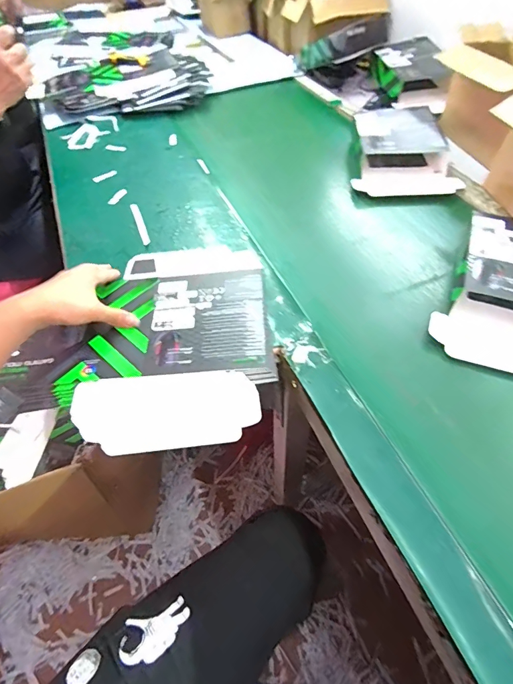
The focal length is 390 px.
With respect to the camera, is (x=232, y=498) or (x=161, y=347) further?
(x=232, y=498)

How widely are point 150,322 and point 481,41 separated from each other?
884mm

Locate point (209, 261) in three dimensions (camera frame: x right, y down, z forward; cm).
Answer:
(-7.3, -12.6, 61.3)

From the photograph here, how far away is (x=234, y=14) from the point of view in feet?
4.725

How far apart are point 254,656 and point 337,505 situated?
25.65 inches

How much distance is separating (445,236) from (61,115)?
1.017m

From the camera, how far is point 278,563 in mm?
558

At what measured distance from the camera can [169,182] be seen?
2.626ft

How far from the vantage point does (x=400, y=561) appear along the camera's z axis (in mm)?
367

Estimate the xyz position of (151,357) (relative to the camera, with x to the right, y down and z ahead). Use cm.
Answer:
(-13.4, 1.9, 49.9)

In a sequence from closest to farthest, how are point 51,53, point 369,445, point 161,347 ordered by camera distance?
point 369,445 < point 161,347 < point 51,53

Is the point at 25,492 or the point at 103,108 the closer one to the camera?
the point at 25,492

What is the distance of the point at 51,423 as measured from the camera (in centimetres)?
101.2

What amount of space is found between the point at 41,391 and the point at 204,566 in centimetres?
33.0

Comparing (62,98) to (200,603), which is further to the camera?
(62,98)

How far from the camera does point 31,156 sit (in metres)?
1.099

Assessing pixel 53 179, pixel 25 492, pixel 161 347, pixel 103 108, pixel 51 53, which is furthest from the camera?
pixel 51 53

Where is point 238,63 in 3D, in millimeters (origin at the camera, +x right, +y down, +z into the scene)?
(-57, -901, 1267)

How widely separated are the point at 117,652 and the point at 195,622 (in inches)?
3.88

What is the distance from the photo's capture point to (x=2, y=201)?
3.442ft

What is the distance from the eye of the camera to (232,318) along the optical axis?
0.529m

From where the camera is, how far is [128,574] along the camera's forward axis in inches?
40.84

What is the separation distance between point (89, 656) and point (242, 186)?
797 millimetres
